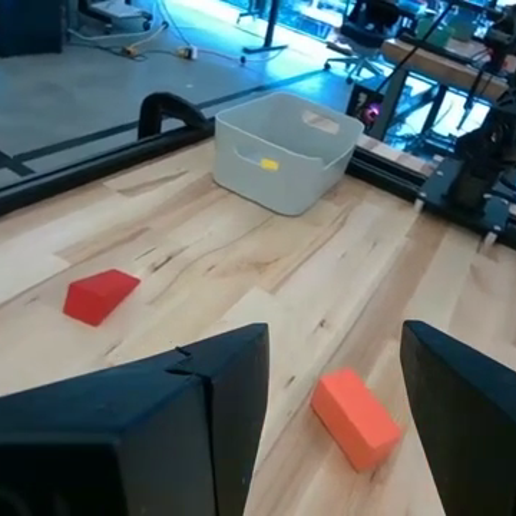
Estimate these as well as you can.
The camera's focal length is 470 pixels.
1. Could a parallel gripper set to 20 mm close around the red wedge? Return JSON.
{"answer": false}
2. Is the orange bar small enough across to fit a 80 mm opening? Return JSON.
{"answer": true}
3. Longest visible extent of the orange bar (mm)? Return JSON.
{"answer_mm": 70}
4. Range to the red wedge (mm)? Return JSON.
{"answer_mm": 349}
